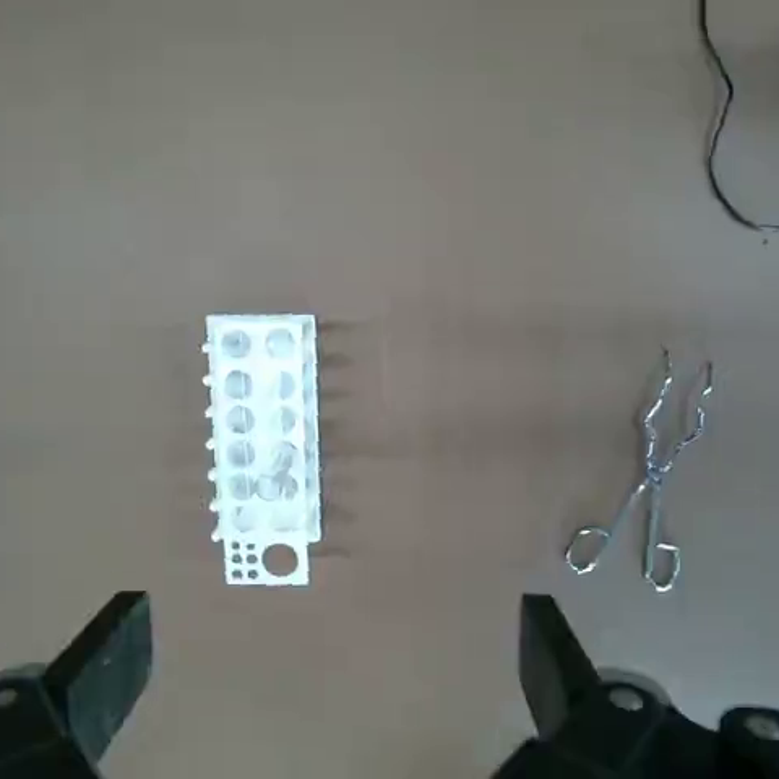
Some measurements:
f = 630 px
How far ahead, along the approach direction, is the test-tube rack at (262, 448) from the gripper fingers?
35.0 centimetres
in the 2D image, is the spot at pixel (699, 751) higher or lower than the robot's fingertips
lower
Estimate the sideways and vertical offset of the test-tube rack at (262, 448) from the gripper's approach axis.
8.7 centimetres left; 3.5 centimetres down
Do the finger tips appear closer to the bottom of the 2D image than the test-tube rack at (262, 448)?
yes
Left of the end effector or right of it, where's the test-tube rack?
left
